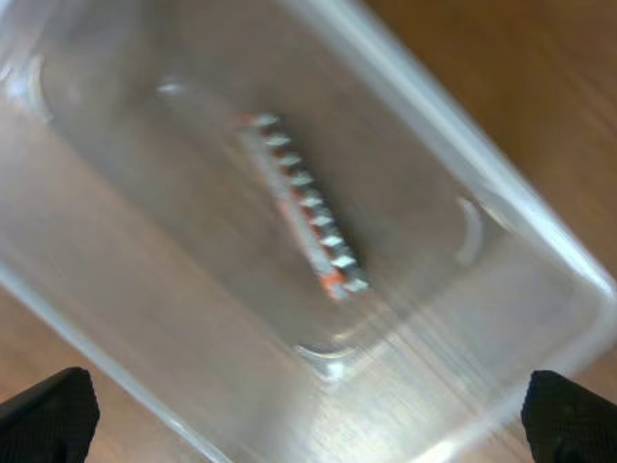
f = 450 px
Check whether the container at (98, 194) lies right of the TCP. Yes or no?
No

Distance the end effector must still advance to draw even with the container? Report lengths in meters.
0.206

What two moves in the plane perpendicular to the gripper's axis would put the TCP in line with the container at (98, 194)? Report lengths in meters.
left by 0.139, down by 0.032

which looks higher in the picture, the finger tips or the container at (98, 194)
The container at (98, 194)

